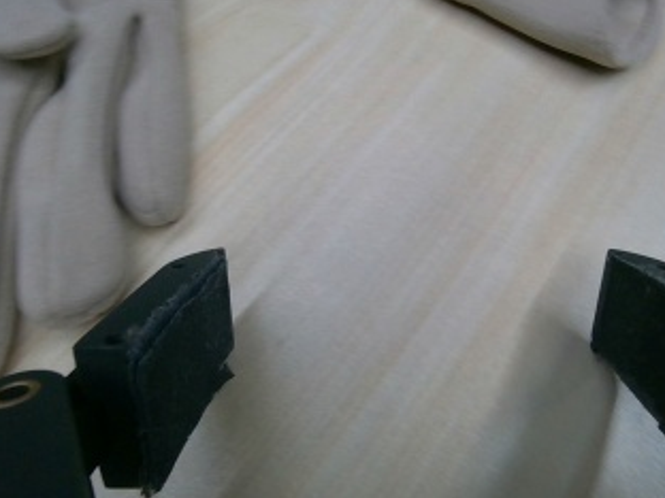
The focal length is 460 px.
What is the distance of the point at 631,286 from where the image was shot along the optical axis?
0.237 feet

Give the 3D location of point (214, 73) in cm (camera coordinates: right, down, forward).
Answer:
(-3.6, -5.5, 14.5)

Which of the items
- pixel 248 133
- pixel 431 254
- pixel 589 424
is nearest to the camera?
pixel 589 424

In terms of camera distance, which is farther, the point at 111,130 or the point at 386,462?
the point at 111,130

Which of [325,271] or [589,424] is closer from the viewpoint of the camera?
[589,424]

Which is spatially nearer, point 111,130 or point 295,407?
point 295,407

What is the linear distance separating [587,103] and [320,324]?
0.336ft

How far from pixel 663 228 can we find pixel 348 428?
0.092m

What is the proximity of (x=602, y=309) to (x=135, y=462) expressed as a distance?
0.081 meters

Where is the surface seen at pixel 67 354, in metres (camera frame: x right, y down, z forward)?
(-0.058, 0.023, 0.106)

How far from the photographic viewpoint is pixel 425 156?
0.125 metres

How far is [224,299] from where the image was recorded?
0.286 feet

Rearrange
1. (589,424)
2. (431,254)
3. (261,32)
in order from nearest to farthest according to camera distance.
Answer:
(589,424), (431,254), (261,32)

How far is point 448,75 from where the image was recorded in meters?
0.140

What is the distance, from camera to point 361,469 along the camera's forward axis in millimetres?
91

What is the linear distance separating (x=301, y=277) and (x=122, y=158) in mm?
54

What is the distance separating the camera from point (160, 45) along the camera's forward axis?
13.6 centimetres

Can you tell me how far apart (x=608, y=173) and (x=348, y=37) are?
9.1 cm

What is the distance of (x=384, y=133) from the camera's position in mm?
130

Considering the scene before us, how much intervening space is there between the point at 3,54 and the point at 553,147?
14.2cm

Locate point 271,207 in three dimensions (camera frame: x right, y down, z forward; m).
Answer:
(-0.015, -0.011, 0.121)

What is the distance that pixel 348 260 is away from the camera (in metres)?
0.112

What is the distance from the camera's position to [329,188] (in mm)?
122
